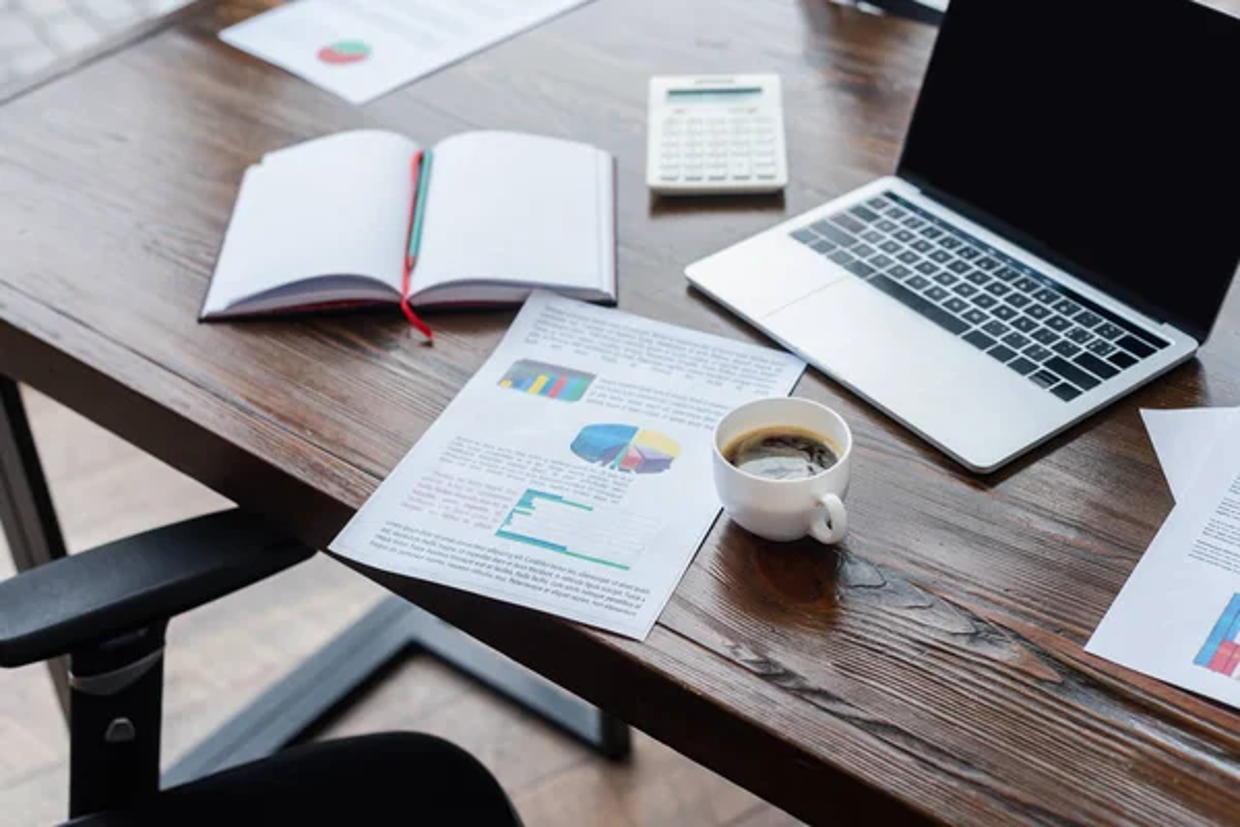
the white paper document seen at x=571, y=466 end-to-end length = 0.28 m
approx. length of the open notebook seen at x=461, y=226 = 0.27 m
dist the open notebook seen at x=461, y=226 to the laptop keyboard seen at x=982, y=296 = 0.36 m
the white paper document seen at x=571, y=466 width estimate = 0.19 m
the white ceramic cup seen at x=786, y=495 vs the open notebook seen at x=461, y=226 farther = the open notebook
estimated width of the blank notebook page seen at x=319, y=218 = 0.13 m
